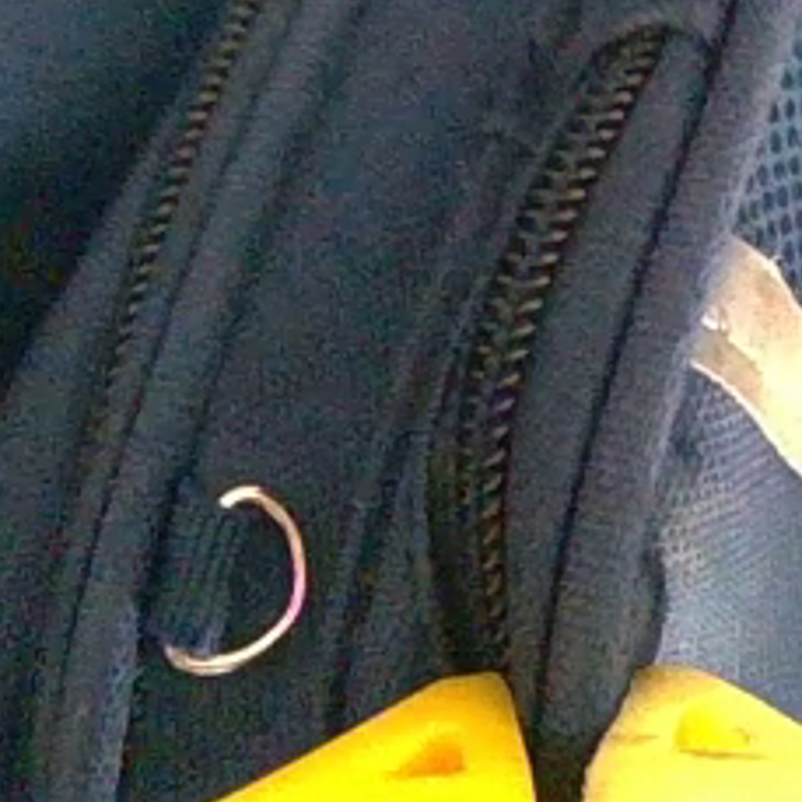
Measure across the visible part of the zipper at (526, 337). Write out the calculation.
Real size: about 4.4 cm
Edges: (454, 628), (597, 58)
Apparent size = sqrt((597 - 454)^2 + (628 - 58)^2) = 588 px
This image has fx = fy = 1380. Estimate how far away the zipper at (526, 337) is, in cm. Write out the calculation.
Depth = focal length * real size / apparent size = 1380 * 4.4 / 588 = 10.3 cm
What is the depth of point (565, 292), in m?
0.097
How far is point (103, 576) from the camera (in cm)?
10.9
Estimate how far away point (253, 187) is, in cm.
11.5
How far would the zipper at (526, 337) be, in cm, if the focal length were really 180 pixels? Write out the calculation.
Depth = focal length * real size / apparent size = 180 * 4.4 / 588 = 1.3 cm
